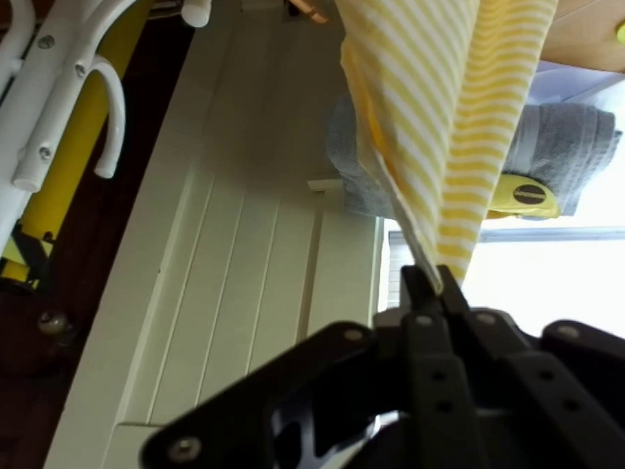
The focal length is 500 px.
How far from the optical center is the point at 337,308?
984mm

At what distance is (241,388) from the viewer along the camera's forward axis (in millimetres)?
102

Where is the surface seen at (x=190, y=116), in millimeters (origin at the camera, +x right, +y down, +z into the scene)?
(-331, -322, 1396)

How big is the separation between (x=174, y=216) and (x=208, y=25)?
68.5 cm

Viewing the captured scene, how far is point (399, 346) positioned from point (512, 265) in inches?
38.76

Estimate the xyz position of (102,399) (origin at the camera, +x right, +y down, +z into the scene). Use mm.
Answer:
(-417, 329, 1023)

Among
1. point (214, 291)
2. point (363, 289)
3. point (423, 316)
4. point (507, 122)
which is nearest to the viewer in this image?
point (423, 316)

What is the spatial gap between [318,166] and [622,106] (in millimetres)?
634

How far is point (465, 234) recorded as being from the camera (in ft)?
0.595

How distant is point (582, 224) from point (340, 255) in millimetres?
502

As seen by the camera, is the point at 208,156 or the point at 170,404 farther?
the point at 208,156

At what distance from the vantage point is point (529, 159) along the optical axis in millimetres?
736

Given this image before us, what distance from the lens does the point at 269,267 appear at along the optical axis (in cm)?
108.7

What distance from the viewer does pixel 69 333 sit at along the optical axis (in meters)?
1.133

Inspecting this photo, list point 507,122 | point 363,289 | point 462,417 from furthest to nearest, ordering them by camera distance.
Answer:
point 363,289 > point 507,122 > point 462,417

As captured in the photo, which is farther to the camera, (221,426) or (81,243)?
(81,243)

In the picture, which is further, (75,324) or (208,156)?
(208,156)

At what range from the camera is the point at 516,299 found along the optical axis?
99.0 centimetres

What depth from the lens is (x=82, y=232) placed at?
52.16 inches

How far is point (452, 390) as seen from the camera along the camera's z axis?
0.092m

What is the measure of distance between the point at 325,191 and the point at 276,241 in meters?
0.159

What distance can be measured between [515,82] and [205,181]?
1129mm

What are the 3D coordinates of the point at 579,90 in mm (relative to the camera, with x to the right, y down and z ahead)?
(393, -212, 726)
